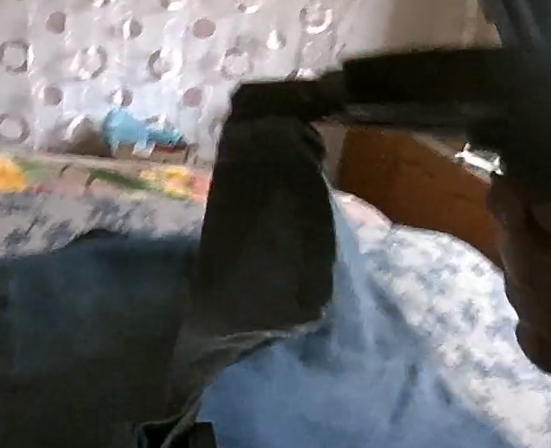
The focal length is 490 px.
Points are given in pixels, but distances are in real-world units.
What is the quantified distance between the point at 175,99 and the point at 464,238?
52.12 inches

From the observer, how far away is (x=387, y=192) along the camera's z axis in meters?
2.206

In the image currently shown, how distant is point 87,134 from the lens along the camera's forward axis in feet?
6.612

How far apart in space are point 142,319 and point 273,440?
9.2cm

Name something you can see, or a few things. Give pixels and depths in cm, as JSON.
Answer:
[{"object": "pants", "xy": [88, 334], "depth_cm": 22.8}]

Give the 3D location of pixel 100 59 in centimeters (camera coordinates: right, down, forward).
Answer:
(-68.9, -71.7, 192.8)

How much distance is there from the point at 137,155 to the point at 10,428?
1.848 meters

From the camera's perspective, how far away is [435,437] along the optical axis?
10.59 inches

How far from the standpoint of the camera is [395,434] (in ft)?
0.844

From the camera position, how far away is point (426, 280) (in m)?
0.547

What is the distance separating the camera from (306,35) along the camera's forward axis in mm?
2207

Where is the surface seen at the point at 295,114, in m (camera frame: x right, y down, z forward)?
(0.009, -0.045, 0.201)

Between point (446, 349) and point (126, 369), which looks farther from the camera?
point (446, 349)

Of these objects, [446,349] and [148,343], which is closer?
[148,343]

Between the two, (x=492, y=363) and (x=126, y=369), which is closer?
(x=126, y=369)

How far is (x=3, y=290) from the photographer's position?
22.9 centimetres

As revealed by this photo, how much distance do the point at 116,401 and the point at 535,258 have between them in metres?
0.180

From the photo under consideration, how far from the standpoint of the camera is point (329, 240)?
19.0cm
